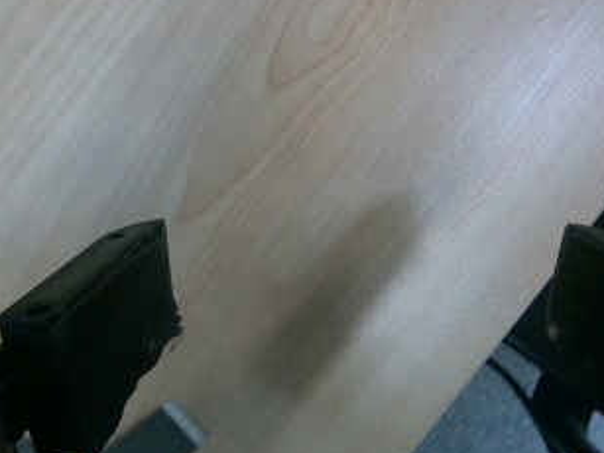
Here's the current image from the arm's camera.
[request] Compute the depth of the surface at (447, 192) in camera coordinates. I need it in cm.
[reply] around 15 cm
[request] Work out how far the surface at (61, 182) is from the camera's viewpoint. I need it in cm.
[reply] around 15 cm
[request] How far from the surface at (126, 142) is the surface at (256, 67), in cm?
[reply] around 5 cm
